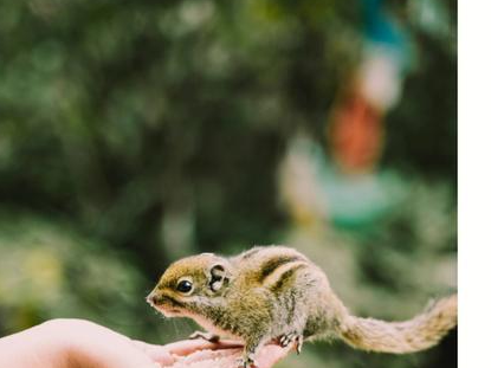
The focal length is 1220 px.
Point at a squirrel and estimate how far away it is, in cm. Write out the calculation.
Position in the image: (284, 305)
Opposite edges: (156, 284), (454, 327)
Apparent size = sqrt((454 - 156)**2 + (327 - 284)**2) = 301 px
True size ~ 18.3 cm
Depth = focal length * true size / apparent size = 1220 * 18.3 / 301 = 74.2 cm
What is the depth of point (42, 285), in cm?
132.1
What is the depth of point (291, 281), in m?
0.734
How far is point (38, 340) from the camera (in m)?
0.783
